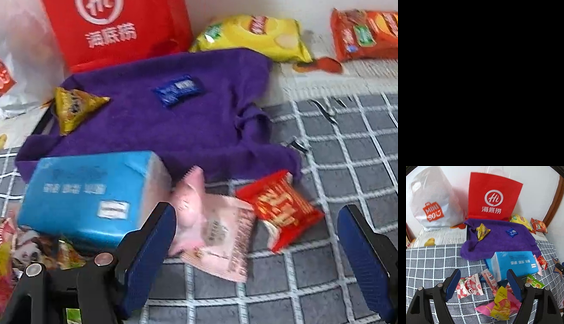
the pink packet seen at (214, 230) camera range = 0.217m
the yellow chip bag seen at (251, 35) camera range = 0.372m
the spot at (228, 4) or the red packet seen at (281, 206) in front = the red packet seen at (281, 206)
